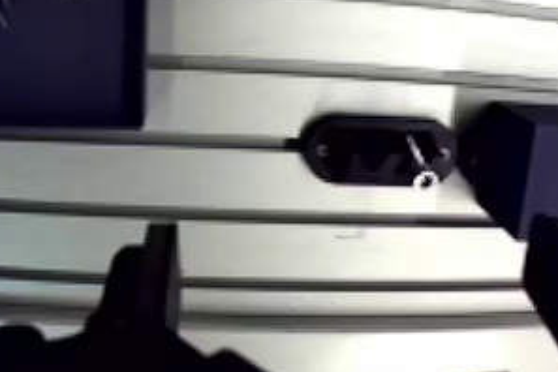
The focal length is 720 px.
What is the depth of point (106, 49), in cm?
44.1
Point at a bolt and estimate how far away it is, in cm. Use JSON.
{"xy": [421, 166], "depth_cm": 45.1}
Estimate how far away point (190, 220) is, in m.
0.481
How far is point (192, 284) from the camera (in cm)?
49.5
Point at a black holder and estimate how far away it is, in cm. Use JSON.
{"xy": [350, 147], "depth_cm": 45.3}
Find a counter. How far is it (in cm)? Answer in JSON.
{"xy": [245, 38], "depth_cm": 44.8}
